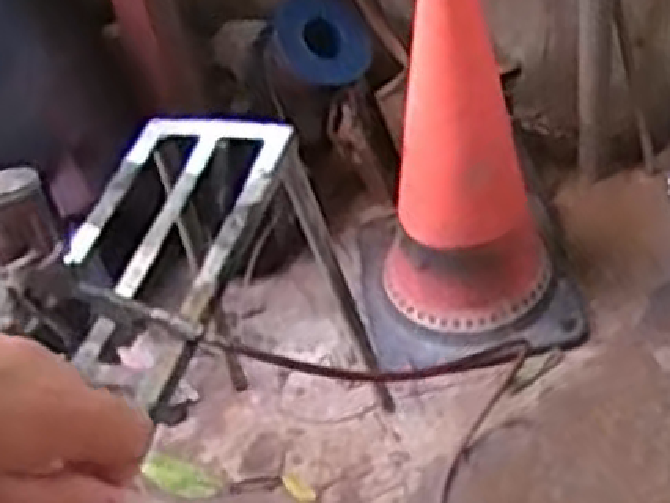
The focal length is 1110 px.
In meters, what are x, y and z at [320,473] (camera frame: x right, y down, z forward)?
(-0.021, 0.358, 1.841)

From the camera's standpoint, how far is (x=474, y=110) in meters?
1.663

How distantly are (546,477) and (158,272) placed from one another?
2.400 feet

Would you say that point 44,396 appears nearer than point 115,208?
Yes

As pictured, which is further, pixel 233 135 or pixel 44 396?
pixel 233 135

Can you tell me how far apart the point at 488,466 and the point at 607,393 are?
261 mm

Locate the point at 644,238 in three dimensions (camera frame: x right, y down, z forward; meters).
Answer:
(0.602, -0.025, 2.124)

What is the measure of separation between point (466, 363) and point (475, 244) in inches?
9.01

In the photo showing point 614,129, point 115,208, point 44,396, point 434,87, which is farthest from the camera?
point 614,129

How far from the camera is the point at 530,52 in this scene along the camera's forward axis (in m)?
2.260

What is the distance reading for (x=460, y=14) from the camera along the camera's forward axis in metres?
1.550

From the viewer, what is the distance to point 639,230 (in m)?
2.140

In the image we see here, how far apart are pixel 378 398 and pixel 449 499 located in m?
0.229

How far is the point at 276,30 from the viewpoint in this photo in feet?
7.289

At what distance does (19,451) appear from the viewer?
0.400 m

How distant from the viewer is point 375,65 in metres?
2.232

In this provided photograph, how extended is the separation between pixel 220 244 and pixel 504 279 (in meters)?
0.705

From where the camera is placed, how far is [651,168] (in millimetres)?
2242

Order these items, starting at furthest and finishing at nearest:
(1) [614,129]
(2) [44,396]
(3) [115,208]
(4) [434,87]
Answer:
(1) [614,129]
(4) [434,87]
(3) [115,208]
(2) [44,396]

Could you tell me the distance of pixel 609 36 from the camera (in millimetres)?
2073

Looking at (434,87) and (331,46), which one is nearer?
(434,87)

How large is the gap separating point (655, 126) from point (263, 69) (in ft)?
2.657

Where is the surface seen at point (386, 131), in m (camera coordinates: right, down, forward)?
(0.105, -0.246, 2.263)
